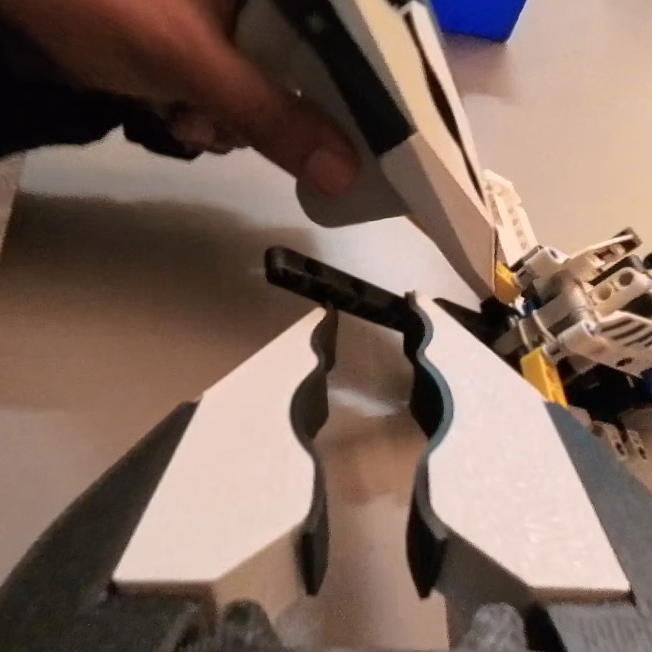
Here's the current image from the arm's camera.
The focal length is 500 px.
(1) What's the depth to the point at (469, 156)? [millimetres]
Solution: It's 172 millimetres away.
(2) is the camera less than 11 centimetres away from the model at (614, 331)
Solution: no
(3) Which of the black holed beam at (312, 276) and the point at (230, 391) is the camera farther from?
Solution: The farther one is the black holed beam at (312, 276).
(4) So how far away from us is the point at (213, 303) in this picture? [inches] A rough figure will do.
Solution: I'd say 9 inches.
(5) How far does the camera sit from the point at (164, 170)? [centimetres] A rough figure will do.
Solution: It's about 26 centimetres away.
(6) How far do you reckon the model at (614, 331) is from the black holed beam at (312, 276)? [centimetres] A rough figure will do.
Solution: Best guess: 9 centimetres.
